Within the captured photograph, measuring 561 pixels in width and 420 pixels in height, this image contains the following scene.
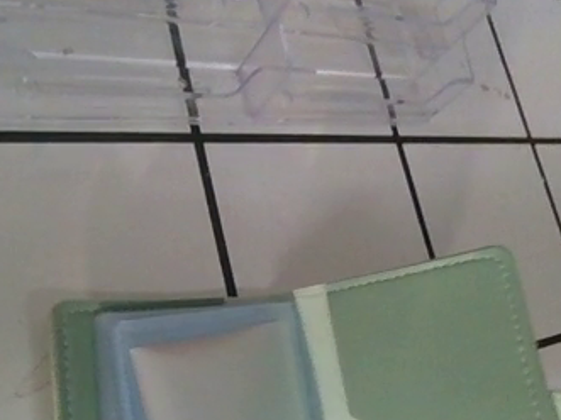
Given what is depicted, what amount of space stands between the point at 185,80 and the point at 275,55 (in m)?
0.045

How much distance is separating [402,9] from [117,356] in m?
0.223

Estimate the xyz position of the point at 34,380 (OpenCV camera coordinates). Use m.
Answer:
(-0.066, 0.046, 0.179)

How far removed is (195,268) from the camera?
0.217 metres

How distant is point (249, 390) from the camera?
7.96 inches

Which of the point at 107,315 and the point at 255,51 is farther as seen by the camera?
the point at 255,51

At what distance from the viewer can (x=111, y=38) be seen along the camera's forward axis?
22.8 cm

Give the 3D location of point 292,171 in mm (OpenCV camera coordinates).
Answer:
(4, -14, 254)

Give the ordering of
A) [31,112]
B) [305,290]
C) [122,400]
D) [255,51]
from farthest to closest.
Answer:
[255,51] > [305,290] > [31,112] > [122,400]

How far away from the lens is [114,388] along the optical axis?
0.183 meters

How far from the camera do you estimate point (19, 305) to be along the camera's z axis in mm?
183

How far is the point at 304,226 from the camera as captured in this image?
0.249 meters

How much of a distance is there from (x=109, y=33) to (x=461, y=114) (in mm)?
176

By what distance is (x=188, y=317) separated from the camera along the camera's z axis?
20.0 centimetres

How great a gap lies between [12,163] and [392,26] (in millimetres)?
193

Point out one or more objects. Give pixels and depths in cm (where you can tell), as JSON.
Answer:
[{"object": "tray", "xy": [224, 33], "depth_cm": 25.7}, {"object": "holder", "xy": [411, 388]}]

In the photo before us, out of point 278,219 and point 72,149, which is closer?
point 72,149

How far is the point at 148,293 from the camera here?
8.08 inches
